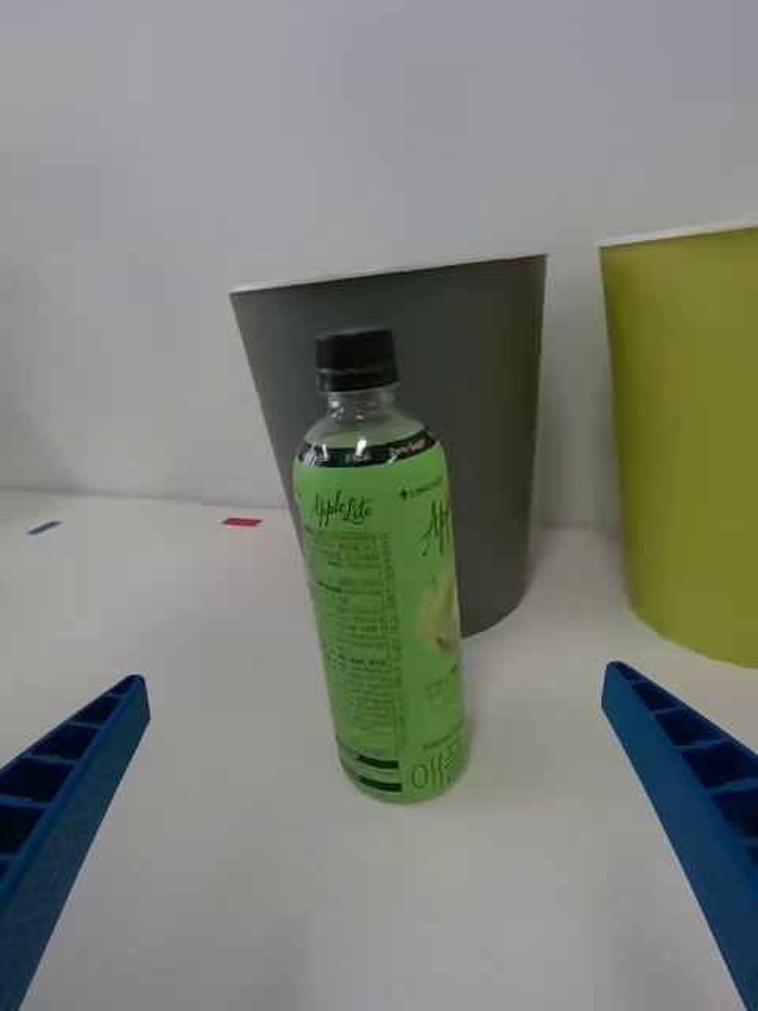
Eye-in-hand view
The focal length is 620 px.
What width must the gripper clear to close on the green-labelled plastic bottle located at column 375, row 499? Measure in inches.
2.3 in
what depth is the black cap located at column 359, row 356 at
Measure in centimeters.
22.2 cm
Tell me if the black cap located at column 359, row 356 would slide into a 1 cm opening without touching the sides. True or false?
false
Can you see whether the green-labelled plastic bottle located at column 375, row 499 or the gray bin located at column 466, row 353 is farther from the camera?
the gray bin
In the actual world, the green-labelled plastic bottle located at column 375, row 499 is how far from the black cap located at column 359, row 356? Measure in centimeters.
5.2 cm
